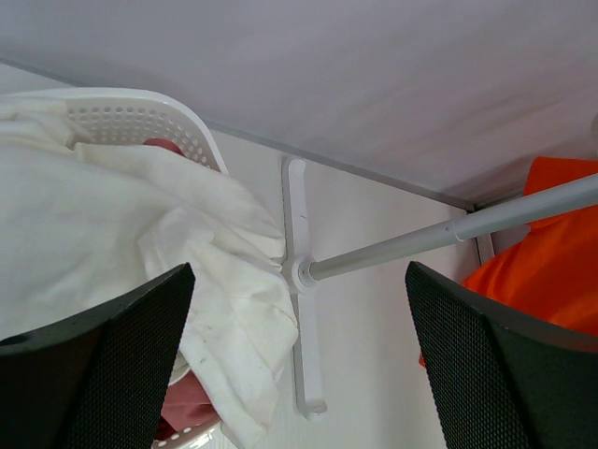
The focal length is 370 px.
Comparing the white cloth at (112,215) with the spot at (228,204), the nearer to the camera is the white cloth at (112,215).
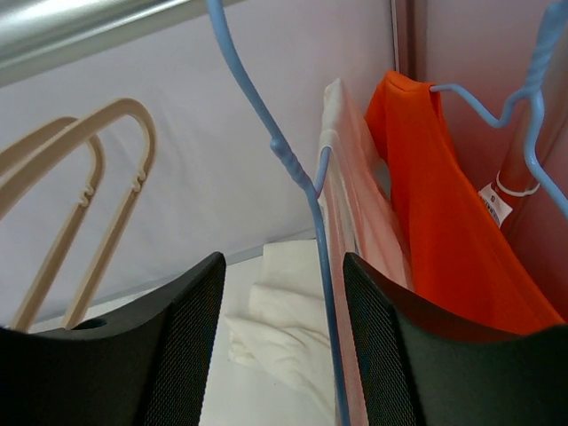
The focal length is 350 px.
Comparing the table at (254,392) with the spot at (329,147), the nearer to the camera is the spot at (329,147).
